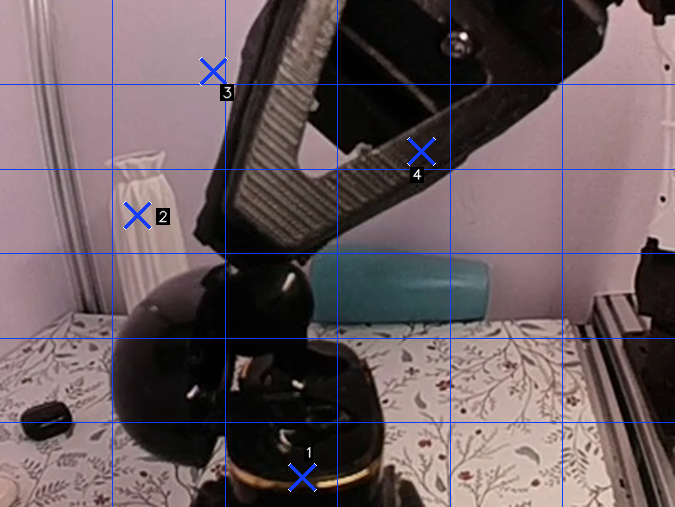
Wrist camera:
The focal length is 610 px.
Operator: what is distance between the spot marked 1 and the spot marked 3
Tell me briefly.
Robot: They're about 75.1 cm apart.
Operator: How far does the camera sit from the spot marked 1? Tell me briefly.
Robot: Somewhere near 7.2 cm.
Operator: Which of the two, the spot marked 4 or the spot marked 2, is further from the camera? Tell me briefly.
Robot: Looks like the spot marked 2.
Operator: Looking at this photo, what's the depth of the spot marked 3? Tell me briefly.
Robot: The depth is 75.8 cm.
